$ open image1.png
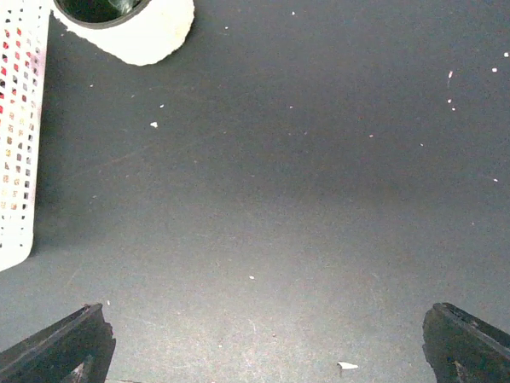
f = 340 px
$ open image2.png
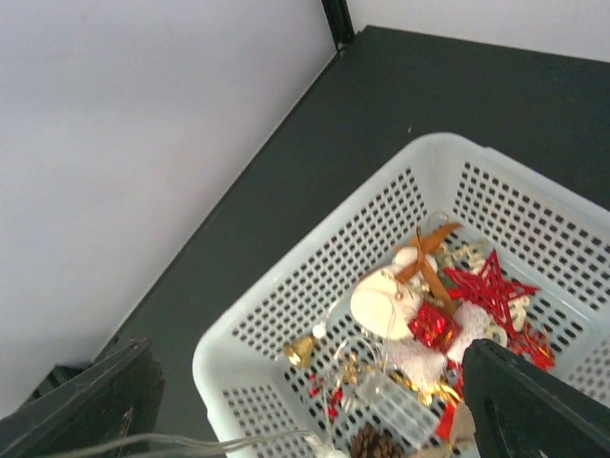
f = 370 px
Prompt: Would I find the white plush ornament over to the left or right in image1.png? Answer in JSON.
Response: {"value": "left"}

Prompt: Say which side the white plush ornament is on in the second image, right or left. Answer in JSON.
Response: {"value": "right"}

